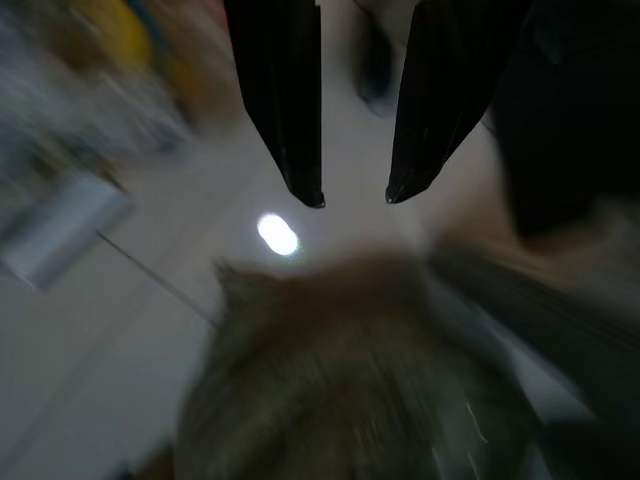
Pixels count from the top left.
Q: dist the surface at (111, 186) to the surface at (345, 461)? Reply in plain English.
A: Estimated: 0.564m.
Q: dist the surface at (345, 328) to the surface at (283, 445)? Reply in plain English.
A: Estimated: 0.141m.
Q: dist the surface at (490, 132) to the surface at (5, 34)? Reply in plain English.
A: Estimated: 0.685m.
